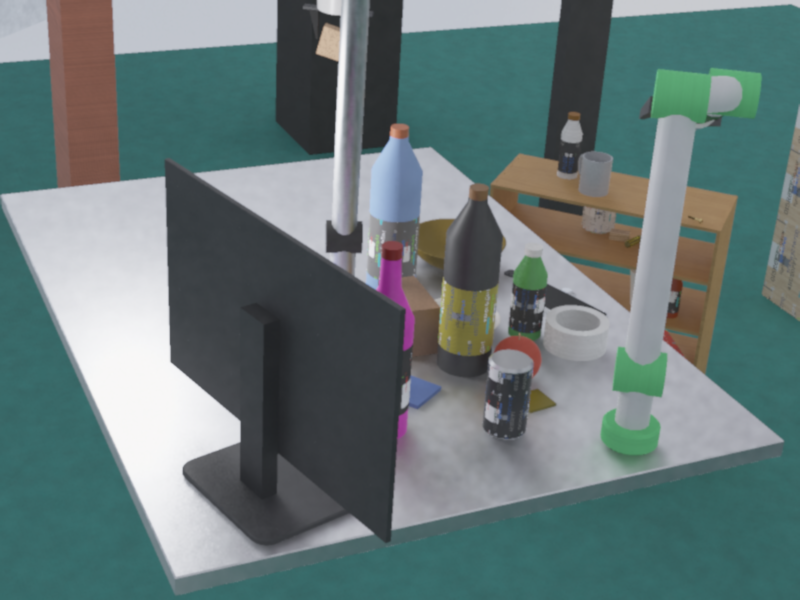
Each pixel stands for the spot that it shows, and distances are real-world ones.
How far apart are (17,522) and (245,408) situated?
1.675 meters

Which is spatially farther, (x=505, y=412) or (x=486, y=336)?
(x=486, y=336)

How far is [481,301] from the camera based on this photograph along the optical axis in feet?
7.004

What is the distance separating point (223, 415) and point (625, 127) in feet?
13.943

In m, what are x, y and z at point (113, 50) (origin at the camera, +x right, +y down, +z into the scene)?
(-0.925, -0.806, 4.423)

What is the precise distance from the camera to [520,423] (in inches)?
79.83

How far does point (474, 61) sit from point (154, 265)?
4463 millimetres

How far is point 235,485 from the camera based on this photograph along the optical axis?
74.07 inches

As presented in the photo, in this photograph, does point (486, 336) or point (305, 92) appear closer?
point (486, 336)

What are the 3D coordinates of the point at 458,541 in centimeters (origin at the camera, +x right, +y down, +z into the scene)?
(14.2, 58.6, 332.2)

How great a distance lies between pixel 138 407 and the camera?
2062mm

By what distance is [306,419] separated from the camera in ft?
5.771

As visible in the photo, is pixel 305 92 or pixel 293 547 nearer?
pixel 293 547

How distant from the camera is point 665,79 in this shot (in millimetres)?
1836

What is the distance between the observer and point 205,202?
5.996 ft

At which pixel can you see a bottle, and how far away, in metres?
(394, 204), 2.324 metres

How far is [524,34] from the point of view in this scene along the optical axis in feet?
23.612

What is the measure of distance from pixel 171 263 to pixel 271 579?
1.391 m

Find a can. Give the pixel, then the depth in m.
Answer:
(507, 394), 1.997 m
